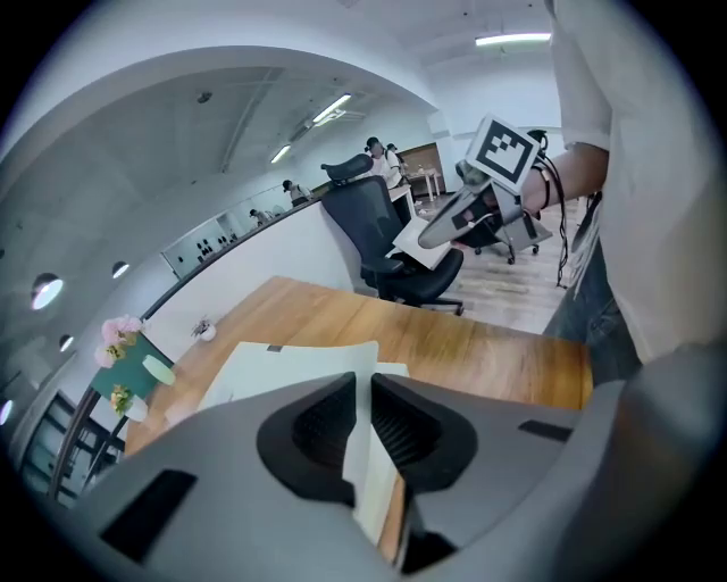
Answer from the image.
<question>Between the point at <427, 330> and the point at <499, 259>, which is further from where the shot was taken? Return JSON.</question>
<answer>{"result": "point at <499, 259>"}</answer>
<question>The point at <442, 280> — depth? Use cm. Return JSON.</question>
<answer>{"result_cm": 86.4}</answer>
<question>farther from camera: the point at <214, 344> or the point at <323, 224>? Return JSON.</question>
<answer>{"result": "point at <323, 224>"}</answer>
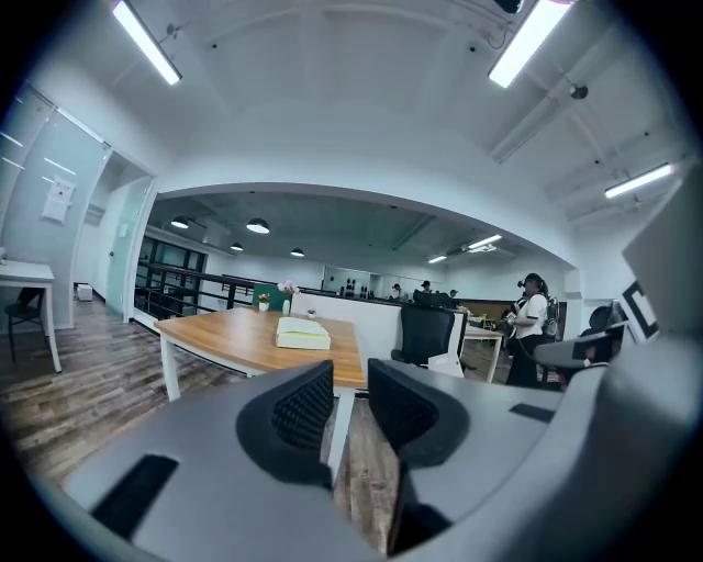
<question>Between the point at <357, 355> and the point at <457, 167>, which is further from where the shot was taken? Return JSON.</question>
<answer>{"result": "point at <457, 167>"}</answer>
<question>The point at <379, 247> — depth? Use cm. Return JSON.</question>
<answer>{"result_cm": 543.2}</answer>
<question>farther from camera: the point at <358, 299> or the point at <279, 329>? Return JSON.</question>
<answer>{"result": "point at <358, 299>"}</answer>
